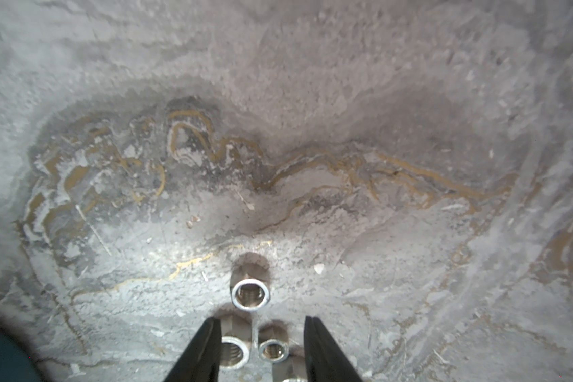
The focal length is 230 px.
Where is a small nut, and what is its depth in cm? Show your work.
Location: (271, 335)
Endpoints: (273, 325), (273, 362)
Size in pixels = 362 - 325 = 37 px
Physical size ≈ 2.1 cm
Depth = focal length · physical size / size in pixels = 230 · 2.1 / 37 = 13.1 cm
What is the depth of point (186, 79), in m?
0.08
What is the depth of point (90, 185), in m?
0.09
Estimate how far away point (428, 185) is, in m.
0.10
